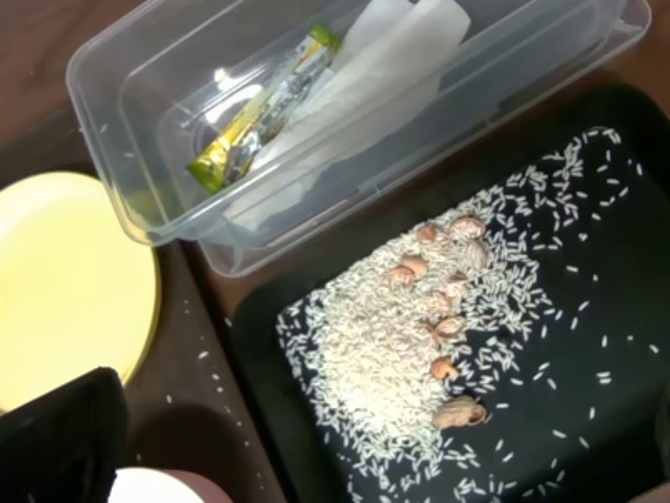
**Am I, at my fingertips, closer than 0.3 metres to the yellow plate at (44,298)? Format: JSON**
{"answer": false}

